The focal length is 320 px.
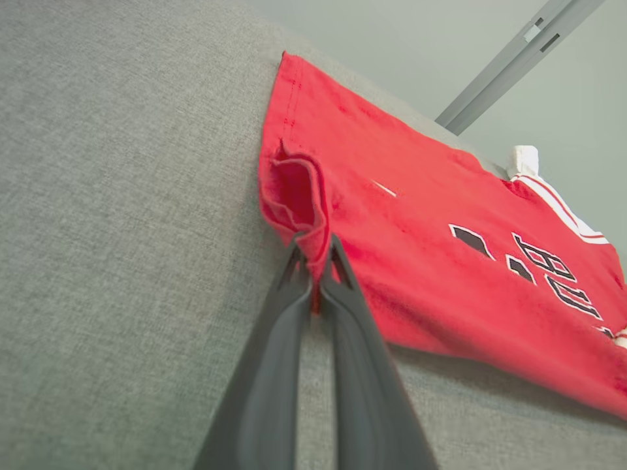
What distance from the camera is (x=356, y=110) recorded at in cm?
25.3

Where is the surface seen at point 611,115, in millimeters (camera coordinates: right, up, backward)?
(599, 239, -631)

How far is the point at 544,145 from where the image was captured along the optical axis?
70.0 cm

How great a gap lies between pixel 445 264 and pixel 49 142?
0.206 meters

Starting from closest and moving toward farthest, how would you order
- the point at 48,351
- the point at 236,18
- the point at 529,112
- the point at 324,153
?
the point at 48,351 < the point at 324,153 < the point at 236,18 < the point at 529,112

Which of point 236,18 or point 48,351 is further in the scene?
point 236,18

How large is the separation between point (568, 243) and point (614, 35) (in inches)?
19.22

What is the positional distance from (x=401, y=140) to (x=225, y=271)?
19.9cm

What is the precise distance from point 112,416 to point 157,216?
0.074 meters

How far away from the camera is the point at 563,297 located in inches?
9.84

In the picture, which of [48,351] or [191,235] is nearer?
[48,351]

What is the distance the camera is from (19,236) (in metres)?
0.104

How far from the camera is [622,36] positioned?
1.733 feet

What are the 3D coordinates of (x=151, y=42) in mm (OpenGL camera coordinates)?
(-101, 121, -189)

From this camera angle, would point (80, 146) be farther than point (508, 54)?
No

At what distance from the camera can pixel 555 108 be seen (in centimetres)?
63.7

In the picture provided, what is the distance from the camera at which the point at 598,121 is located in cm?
64.4

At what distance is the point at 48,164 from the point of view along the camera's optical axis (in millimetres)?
121

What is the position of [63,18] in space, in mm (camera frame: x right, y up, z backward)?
(-142, 123, -165)

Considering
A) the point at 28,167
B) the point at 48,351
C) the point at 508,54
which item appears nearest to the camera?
the point at 48,351

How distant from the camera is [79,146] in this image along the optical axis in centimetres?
13.1

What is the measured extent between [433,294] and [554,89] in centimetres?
68.2

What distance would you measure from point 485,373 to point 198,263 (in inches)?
6.37
